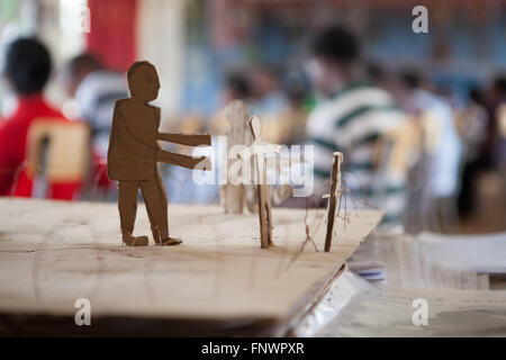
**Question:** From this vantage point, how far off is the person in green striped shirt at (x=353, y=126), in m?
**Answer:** 4.44

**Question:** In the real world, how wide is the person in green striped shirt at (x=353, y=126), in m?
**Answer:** 0.42

